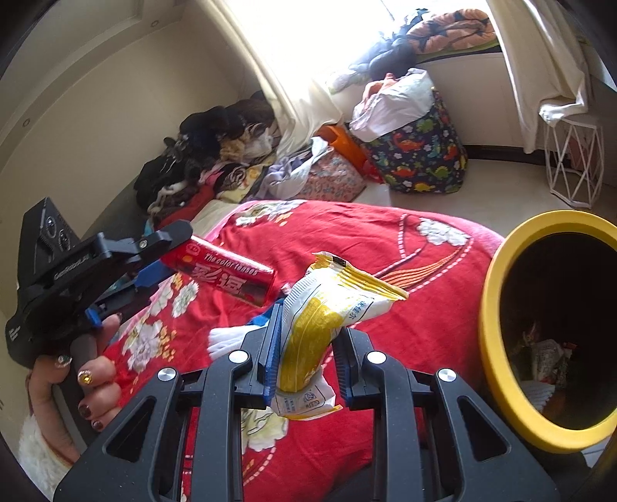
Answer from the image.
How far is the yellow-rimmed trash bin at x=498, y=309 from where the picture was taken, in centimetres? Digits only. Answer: 16.2
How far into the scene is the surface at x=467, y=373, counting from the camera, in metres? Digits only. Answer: 0.180
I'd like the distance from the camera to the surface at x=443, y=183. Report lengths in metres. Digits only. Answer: 1.012
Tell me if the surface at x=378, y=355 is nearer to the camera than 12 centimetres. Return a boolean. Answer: true
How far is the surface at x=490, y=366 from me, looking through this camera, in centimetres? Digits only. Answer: 13.1
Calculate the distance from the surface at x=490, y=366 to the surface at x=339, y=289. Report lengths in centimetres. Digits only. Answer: 15.8
